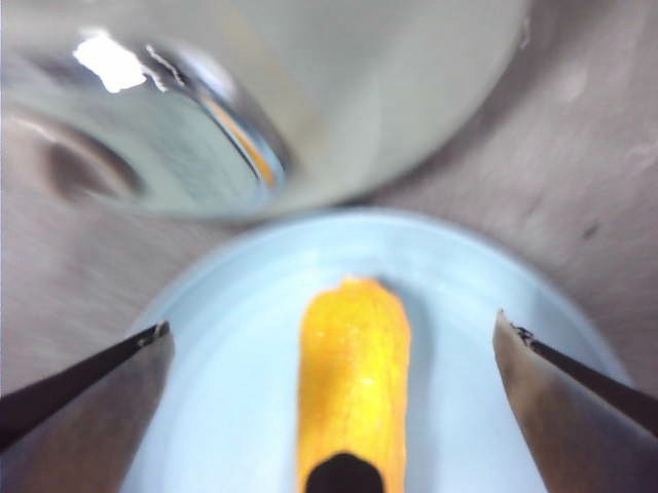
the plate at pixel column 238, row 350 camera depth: 20 cm
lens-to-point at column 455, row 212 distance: 21 cm
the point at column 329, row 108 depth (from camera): 14 cm
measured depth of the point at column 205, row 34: 11 cm
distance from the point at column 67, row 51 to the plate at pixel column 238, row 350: 13 cm
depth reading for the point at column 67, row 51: 11 cm
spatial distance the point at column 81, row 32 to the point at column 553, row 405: 13 cm
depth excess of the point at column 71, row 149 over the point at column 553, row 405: 4 cm
